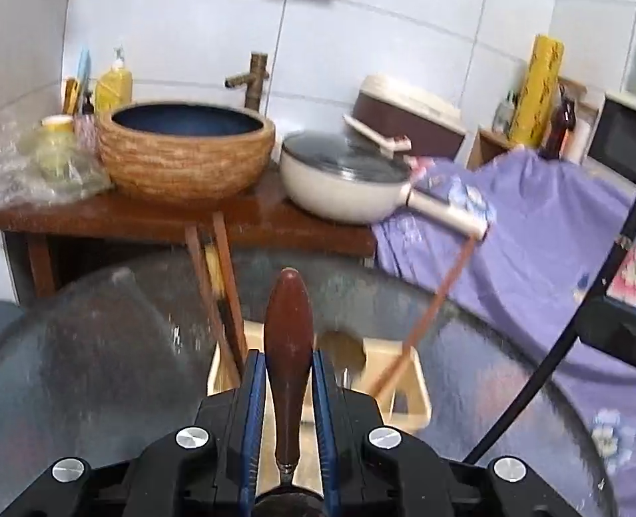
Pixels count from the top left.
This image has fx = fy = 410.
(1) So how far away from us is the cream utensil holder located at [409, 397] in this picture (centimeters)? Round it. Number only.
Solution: 28
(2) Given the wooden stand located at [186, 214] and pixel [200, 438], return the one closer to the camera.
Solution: pixel [200, 438]
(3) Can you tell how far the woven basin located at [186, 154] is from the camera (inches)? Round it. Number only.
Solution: 26
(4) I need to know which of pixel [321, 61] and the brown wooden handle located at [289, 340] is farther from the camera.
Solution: pixel [321, 61]
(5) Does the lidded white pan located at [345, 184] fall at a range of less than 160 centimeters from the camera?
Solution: yes
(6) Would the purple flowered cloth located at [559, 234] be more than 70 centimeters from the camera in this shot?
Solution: yes
